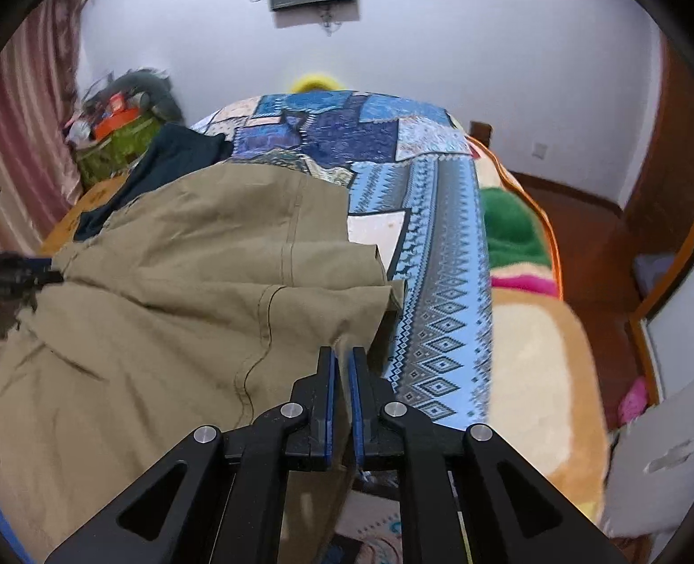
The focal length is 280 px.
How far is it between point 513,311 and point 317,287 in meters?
0.135

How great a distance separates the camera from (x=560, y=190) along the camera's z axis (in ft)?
4.378

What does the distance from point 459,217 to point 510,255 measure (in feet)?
0.227

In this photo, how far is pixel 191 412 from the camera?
0.126 meters

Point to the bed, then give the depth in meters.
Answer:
[439, 271], 0.221 meters

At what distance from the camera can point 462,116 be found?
1.180m

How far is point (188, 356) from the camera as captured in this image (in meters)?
0.148

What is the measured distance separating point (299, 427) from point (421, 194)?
0.312m

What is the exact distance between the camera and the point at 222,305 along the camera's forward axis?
0.166 metres

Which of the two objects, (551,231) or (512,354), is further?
(551,231)

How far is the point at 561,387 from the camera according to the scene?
0.403ft

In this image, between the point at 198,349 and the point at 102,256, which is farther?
the point at 102,256

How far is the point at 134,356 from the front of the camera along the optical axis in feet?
0.449

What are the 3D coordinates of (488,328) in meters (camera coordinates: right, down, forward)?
(0.091, 0.029, 0.160)

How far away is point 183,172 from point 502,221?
0.506 metres

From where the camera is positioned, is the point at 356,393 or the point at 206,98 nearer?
the point at 356,393

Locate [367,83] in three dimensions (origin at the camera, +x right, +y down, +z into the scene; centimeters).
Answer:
(11.2, -100.3, 112.6)

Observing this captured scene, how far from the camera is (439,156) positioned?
36.8 centimetres
